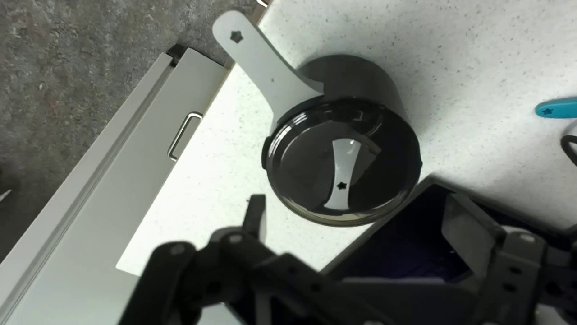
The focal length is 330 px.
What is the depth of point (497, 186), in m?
0.37
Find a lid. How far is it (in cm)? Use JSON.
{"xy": [341, 155], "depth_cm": 22.0}
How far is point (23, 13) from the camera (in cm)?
114.7
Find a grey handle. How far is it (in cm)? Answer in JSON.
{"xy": [191, 116], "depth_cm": 44.8}
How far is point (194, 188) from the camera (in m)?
0.38
